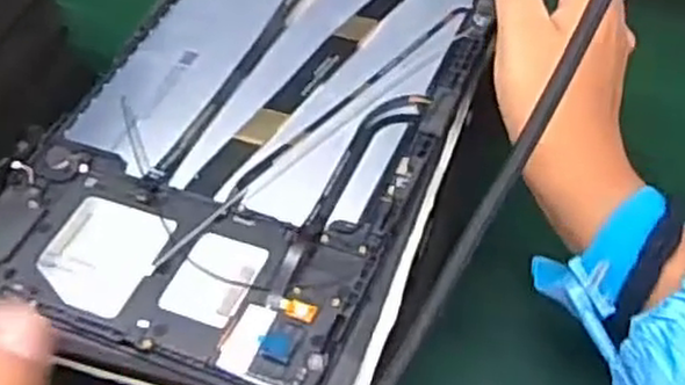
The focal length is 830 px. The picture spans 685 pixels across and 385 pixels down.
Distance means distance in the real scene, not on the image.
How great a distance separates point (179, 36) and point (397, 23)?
0.322 feet

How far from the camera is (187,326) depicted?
288 millimetres

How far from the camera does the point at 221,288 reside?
29.4cm

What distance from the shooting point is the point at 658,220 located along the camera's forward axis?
11.41 inches

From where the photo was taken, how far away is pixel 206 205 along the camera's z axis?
318 mm

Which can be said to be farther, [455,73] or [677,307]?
[455,73]

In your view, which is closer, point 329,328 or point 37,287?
point 329,328

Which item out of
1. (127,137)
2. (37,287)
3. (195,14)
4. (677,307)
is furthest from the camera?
(195,14)

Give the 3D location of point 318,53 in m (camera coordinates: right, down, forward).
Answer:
(-0.010, -0.060, 0.357)

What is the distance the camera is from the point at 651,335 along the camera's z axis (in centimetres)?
27.9

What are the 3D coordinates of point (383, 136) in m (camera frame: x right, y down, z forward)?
(0.016, -0.022, 0.323)

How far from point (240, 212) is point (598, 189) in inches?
5.26

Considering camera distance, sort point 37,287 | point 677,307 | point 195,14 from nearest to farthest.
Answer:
point 677,307 → point 37,287 → point 195,14

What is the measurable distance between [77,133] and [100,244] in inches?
2.23

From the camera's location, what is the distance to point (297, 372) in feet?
0.88

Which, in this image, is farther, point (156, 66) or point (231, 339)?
point (156, 66)

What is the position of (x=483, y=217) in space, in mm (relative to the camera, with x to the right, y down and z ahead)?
(39, 7, 229)

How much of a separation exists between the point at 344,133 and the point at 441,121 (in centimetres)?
3.9

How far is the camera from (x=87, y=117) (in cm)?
35.2

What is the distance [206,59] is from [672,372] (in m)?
0.23

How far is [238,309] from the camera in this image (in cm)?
28.8

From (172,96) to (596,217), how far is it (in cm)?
17.9

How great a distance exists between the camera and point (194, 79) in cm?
36.0
